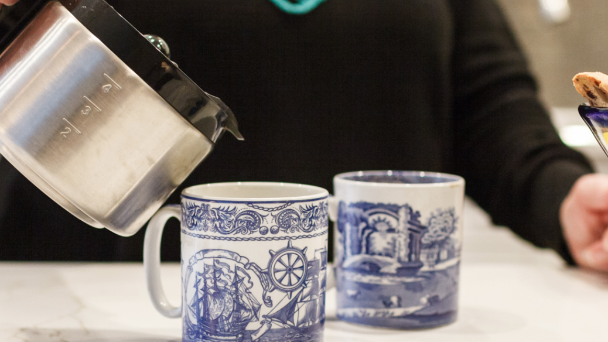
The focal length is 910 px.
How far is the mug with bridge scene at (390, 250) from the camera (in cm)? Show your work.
Edge pixels: (398, 171), (398, 327)
True span: about 11.6 cm
Span in pixels = 327 - 171 = 156 px
Depth = focal length * true span / span in pixels = 910 * 11.6 / 156 = 67.7 cm
